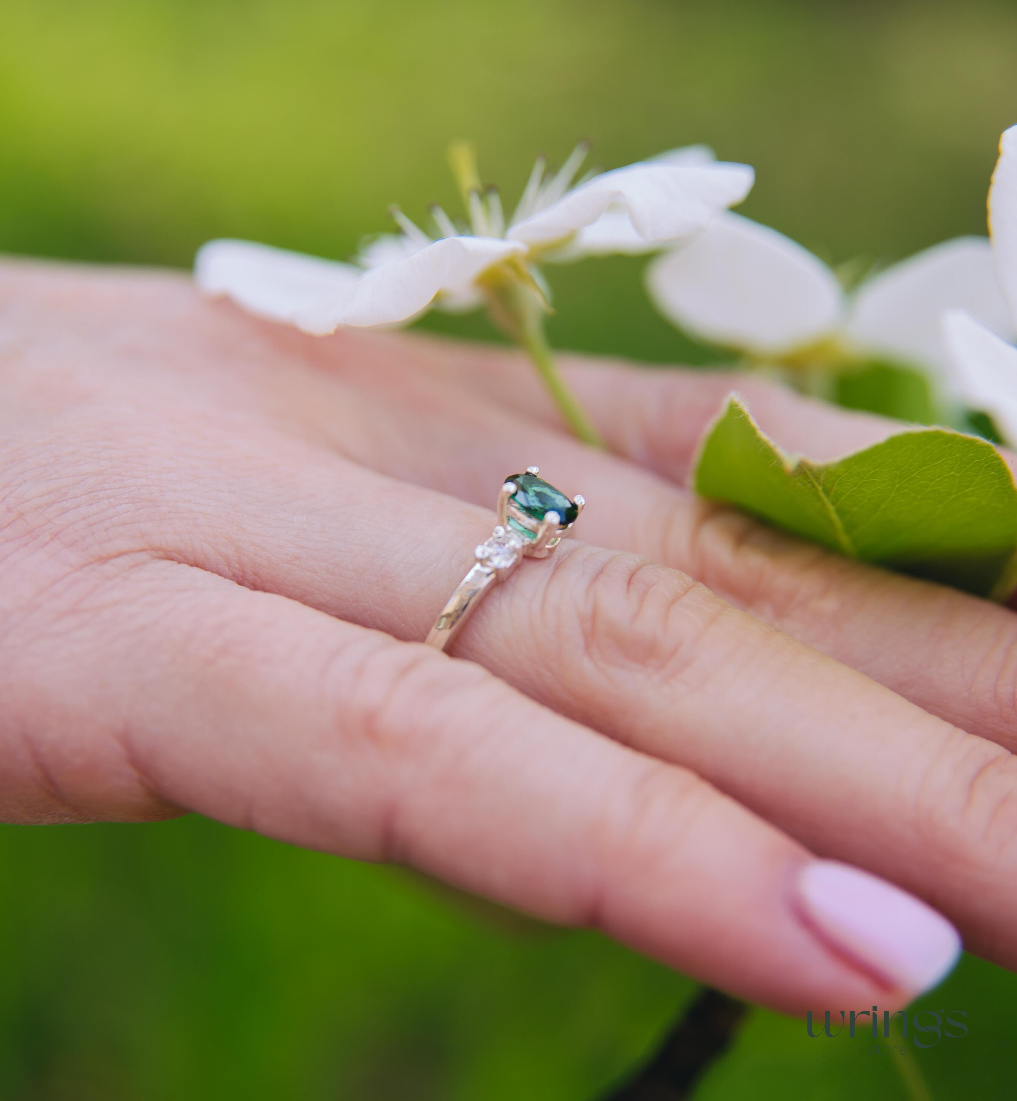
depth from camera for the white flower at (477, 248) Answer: Around 4.9 inches
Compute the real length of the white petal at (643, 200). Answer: Around 0.8 inches
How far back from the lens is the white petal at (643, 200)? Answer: Around 4.7 inches
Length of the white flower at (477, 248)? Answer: Around 1.9 inches
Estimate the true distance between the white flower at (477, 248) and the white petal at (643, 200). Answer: Around 0.5 inches
